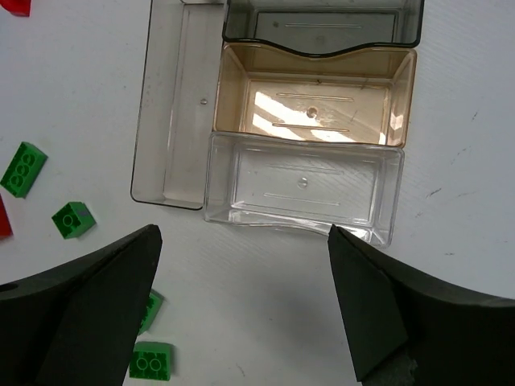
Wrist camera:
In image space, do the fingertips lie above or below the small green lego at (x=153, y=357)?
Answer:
above
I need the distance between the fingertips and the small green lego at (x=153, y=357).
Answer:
10.7 in
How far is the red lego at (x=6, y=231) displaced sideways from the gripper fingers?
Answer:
12.4 in left
